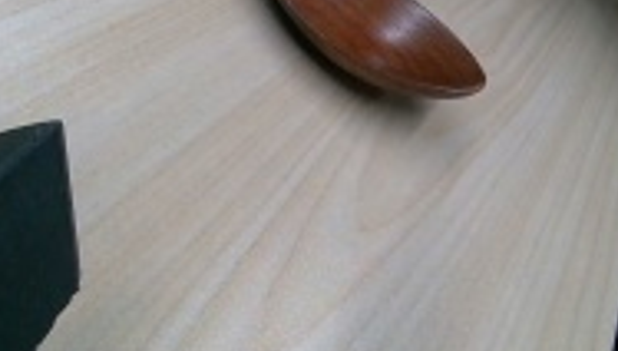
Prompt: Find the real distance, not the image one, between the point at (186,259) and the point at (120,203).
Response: 1.5 cm.

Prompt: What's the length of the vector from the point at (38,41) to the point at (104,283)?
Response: 5.2 cm.

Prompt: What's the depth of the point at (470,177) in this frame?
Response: 18.5 cm.

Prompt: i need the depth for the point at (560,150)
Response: 21.5 cm.

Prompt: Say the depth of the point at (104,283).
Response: 12.1 cm.

